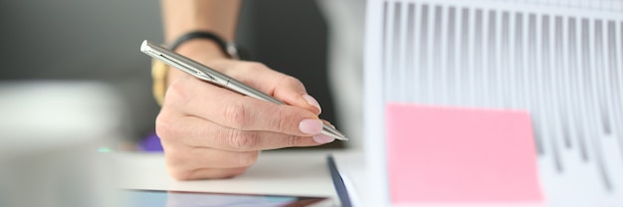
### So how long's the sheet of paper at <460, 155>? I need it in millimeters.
78

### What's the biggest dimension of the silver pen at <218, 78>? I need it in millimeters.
121

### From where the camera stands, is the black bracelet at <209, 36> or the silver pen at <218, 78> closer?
silver pen

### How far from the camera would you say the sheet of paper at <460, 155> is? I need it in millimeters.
454

